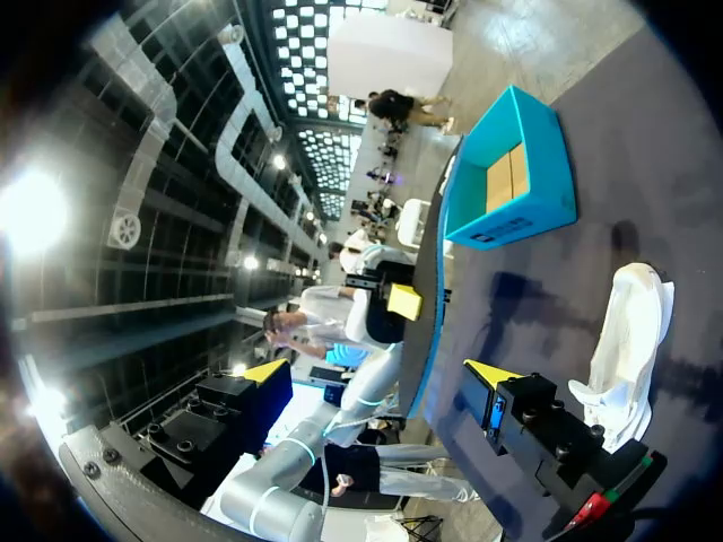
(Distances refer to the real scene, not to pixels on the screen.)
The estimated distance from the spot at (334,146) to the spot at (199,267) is 538 centimeters.
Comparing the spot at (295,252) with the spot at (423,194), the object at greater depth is the spot at (295,252).
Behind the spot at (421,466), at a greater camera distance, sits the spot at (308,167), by 533 centimeters.
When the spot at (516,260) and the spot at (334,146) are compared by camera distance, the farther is the spot at (334,146).
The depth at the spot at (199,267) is 450 centimeters.
